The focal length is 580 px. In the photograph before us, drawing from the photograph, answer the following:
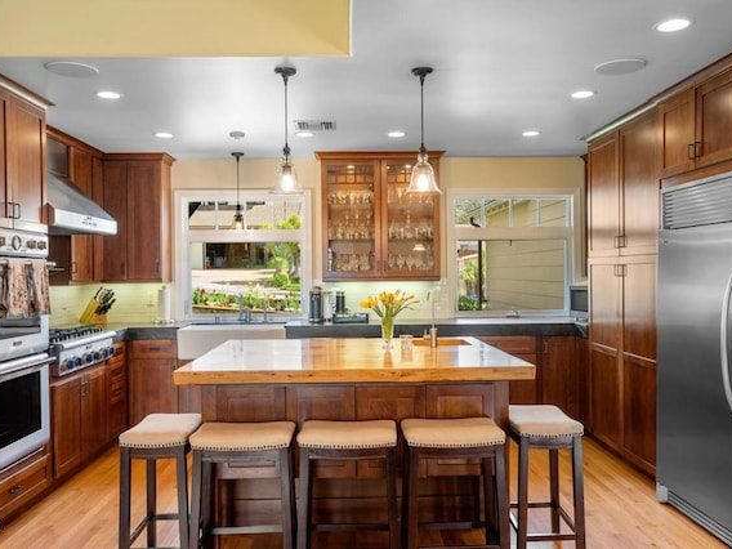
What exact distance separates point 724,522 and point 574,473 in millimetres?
959

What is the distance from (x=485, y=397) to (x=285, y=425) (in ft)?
3.29

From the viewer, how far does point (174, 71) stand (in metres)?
3.24

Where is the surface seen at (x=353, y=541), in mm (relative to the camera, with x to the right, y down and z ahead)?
(-66, 1421, 3066)

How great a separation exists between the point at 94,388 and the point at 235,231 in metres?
2.11

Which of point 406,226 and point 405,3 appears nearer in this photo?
point 405,3

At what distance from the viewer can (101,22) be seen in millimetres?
2381

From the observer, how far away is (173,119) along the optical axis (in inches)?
166

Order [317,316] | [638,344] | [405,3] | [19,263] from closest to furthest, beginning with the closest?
[405,3] → [19,263] → [638,344] → [317,316]

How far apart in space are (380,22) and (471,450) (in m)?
1.98

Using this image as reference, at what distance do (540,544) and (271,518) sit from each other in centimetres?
142

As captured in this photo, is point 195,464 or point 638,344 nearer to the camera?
point 195,464

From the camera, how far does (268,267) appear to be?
586cm

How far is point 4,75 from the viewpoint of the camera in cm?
325

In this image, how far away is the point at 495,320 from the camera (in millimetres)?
5426

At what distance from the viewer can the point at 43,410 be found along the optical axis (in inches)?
141

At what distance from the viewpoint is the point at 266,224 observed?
5.86m

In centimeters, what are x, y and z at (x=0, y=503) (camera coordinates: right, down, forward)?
(-205, 128, 320)

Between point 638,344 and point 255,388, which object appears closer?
point 255,388

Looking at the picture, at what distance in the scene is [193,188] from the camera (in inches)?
226

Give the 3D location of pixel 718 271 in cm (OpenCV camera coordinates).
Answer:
(185, -2, 306)

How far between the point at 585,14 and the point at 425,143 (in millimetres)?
2582

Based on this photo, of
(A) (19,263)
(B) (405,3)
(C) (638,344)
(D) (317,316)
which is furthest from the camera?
(D) (317,316)
